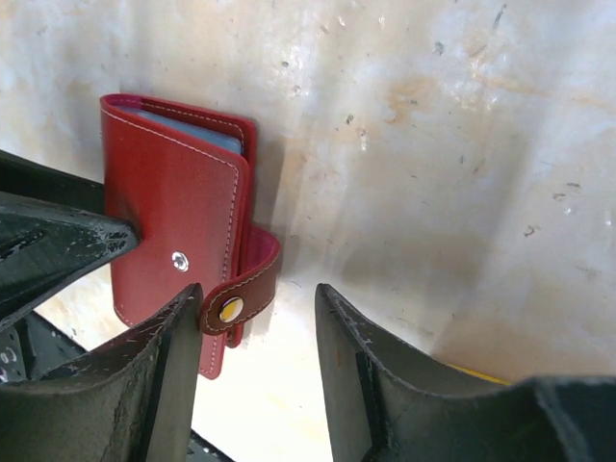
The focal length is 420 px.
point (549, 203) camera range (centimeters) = 11.5
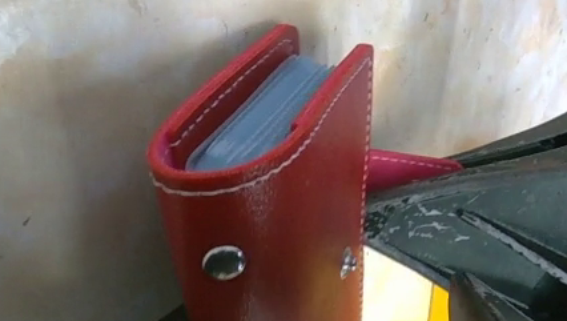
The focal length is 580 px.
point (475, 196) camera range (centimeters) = 16.5
